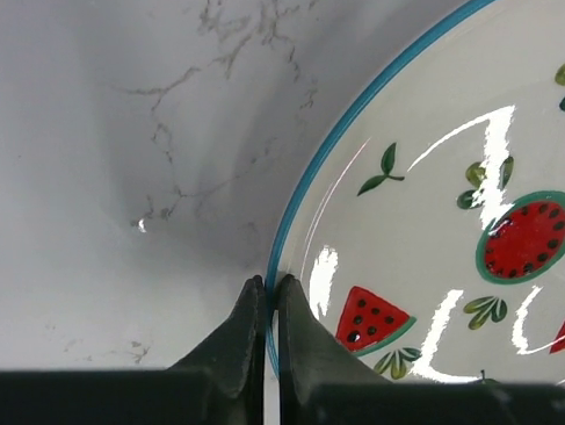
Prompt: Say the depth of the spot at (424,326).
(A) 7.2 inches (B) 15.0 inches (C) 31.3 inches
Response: A

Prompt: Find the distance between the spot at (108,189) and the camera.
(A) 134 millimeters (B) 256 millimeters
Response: A

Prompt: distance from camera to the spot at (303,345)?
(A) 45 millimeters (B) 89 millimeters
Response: B

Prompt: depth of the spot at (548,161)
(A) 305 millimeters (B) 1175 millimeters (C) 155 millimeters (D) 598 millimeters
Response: C

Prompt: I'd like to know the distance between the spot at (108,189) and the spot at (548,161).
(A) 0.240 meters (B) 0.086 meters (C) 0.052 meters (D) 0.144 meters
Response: D

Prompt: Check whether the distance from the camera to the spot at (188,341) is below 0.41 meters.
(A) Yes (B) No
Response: A

